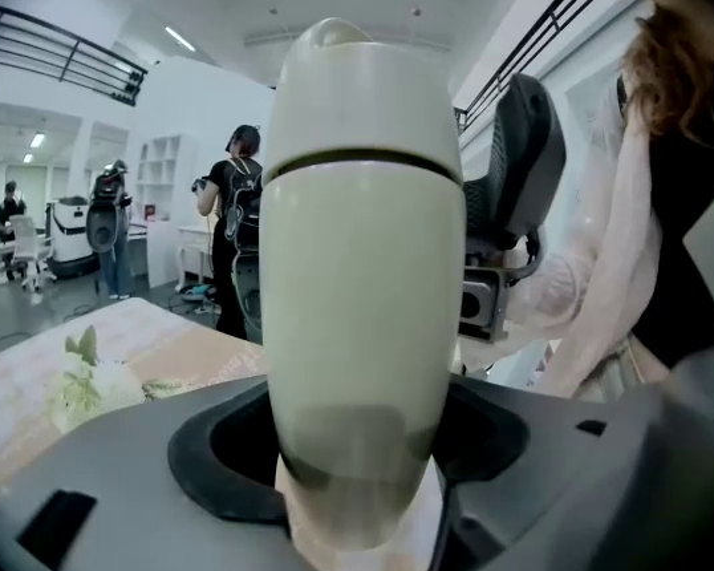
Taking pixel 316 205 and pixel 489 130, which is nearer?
pixel 316 205

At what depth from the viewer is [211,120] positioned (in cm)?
171.4

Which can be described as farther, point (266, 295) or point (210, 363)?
point (210, 363)

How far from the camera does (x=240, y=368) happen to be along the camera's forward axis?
29.3 cm

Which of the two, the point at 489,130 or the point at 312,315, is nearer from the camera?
the point at 312,315

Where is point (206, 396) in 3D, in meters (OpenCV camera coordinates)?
(-0.099, 0.075, 0.105)

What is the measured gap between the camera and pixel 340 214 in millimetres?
92

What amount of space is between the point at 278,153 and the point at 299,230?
4.5 centimetres

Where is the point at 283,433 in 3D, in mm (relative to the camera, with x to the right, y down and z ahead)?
(-46, 95, 107)

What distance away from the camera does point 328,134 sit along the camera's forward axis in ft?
0.280

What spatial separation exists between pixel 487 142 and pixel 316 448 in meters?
3.042

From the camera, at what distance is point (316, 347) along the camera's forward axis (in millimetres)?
104

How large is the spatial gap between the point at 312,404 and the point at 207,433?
0.084 m

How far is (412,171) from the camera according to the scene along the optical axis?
8.4 cm

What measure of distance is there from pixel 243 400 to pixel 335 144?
154mm

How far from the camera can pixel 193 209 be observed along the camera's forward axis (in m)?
1.997

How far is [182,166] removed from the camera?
173.9 centimetres
